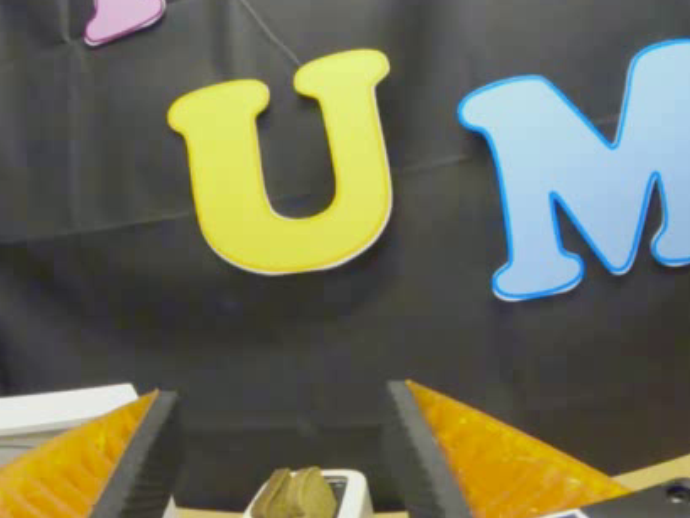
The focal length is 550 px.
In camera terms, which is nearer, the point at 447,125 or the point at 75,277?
the point at 447,125

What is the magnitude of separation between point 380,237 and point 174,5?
577 millimetres

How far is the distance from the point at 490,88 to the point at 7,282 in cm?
91.2

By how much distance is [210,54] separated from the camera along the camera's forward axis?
30.95 inches

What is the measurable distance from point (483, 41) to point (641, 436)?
703mm

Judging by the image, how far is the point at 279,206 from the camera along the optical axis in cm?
78.0

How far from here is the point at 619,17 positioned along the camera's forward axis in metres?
0.606

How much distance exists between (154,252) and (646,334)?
2.426 feet

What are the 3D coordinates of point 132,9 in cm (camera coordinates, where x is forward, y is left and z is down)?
(81.5, 37.9, -50.2)

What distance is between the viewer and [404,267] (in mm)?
735

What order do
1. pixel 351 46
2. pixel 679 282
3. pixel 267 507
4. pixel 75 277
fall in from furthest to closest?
pixel 75 277 → pixel 351 46 → pixel 679 282 → pixel 267 507

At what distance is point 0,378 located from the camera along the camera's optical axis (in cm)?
91.3

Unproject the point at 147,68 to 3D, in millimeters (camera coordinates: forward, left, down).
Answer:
(814, 333, -361)

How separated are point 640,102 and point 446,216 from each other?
31.8 centimetres

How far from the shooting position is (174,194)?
31.47 inches

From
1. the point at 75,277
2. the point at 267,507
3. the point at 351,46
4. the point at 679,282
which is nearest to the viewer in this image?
the point at 267,507

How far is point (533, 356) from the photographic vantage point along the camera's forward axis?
71.1 cm

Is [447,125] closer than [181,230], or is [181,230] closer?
[447,125]

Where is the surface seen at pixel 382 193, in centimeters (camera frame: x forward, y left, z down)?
(72.3, -5.1, -9.9)

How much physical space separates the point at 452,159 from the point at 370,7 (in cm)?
28.6

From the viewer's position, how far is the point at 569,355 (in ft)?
2.291

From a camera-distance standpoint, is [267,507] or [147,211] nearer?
[267,507]

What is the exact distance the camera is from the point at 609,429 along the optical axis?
70.8cm
